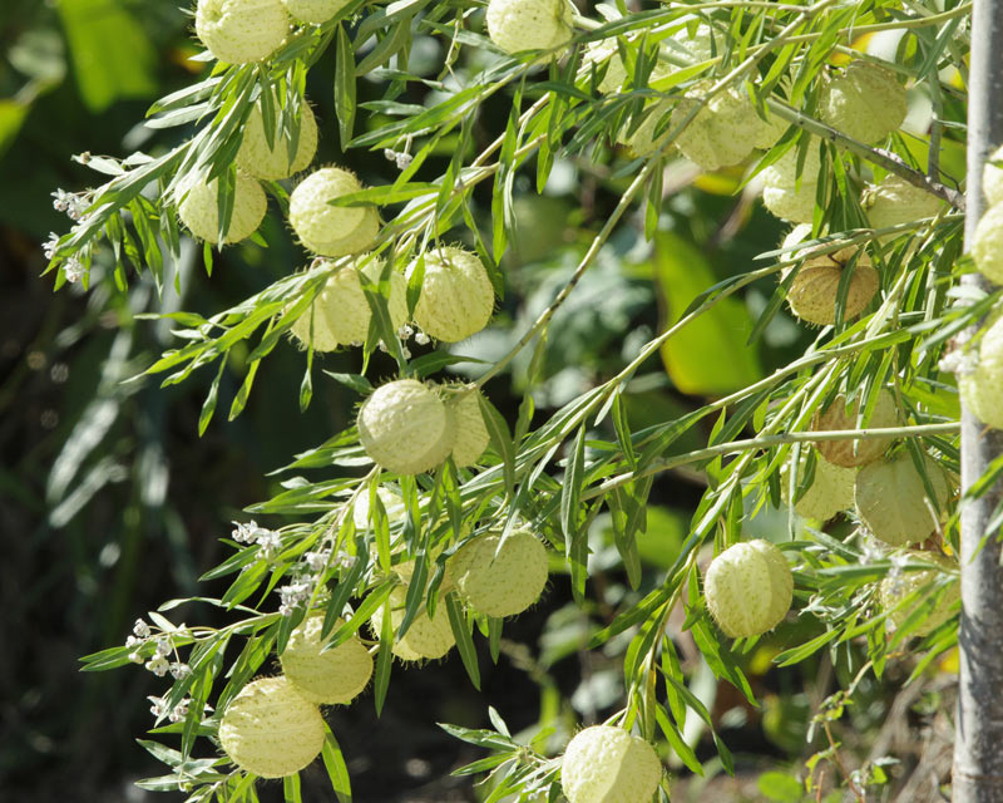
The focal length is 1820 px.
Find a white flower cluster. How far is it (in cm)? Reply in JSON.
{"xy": [158, 653], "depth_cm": 120.5}
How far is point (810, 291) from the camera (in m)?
1.344
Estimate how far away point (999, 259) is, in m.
0.980
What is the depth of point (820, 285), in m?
1.340
